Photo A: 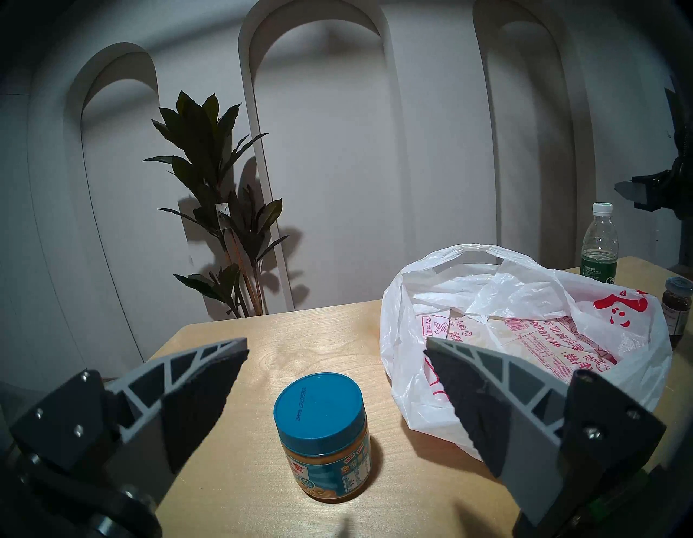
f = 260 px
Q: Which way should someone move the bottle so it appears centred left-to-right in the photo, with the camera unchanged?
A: Left
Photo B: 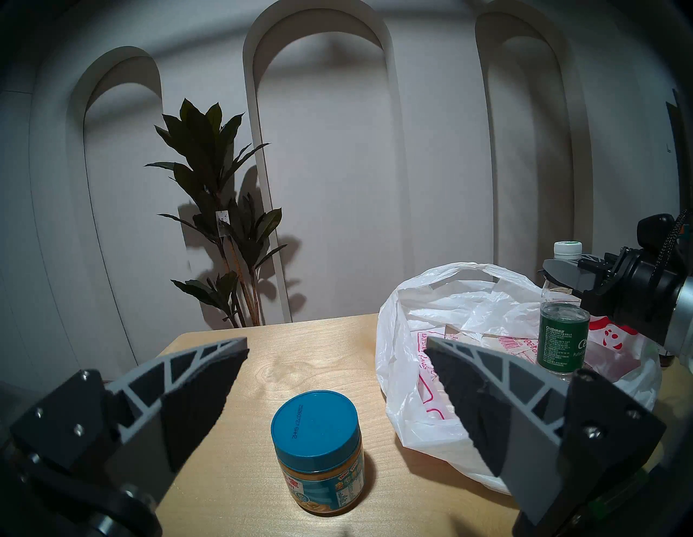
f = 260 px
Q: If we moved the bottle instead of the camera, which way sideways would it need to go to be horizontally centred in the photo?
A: Left
